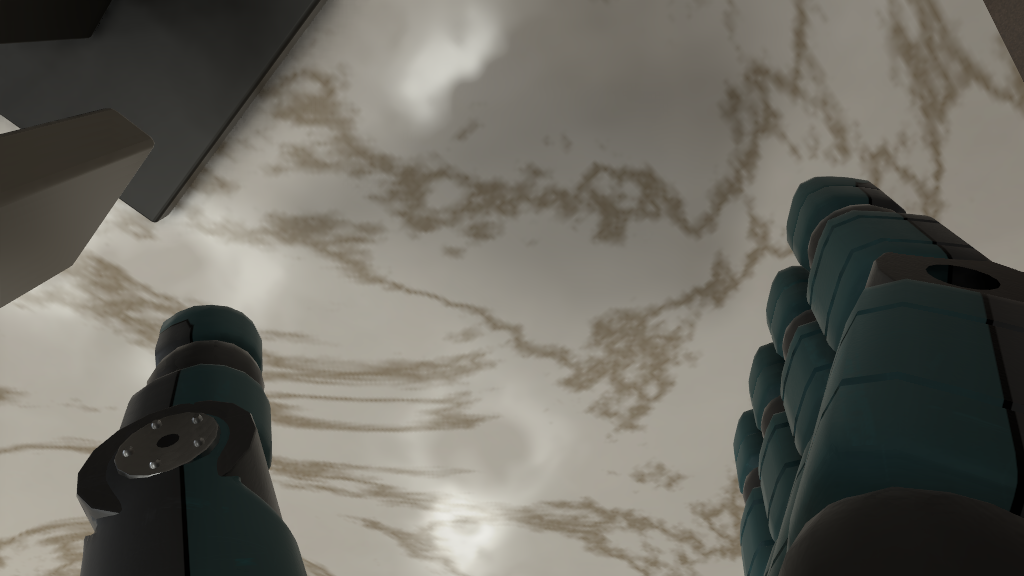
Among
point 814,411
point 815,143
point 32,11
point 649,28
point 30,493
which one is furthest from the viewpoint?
point 30,493

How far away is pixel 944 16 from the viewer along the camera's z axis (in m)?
0.22

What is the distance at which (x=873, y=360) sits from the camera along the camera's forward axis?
0.07 metres

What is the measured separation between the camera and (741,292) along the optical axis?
0.28m

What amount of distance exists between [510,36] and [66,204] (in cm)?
16.7

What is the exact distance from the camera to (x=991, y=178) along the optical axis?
251 mm

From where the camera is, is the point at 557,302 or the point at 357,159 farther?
the point at 557,302

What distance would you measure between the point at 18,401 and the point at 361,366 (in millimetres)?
203

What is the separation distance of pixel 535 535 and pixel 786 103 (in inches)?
12.07

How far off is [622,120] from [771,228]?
0.312 feet

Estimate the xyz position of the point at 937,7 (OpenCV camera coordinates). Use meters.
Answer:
(0.176, -0.116, 0.217)

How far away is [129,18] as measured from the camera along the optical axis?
0.20 metres

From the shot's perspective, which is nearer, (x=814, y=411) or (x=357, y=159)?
(x=814, y=411)

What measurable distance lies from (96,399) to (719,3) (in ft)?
1.26

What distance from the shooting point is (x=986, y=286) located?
0.09 metres

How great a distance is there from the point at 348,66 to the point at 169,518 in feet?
0.62

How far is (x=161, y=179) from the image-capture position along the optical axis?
234 millimetres

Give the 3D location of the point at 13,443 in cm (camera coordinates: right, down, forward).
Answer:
(-30.4, 9.5, 32.1)

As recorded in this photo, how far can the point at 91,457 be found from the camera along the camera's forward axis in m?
0.10

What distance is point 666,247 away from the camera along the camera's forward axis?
0.872ft

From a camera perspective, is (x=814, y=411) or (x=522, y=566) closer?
(x=814, y=411)

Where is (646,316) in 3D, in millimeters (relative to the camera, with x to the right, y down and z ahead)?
(73, 15, 285)

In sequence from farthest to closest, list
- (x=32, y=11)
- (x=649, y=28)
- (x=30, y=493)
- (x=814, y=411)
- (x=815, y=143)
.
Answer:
(x=30, y=493)
(x=815, y=143)
(x=649, y=28)
(x=32, y=11)
(x=814, y=411)
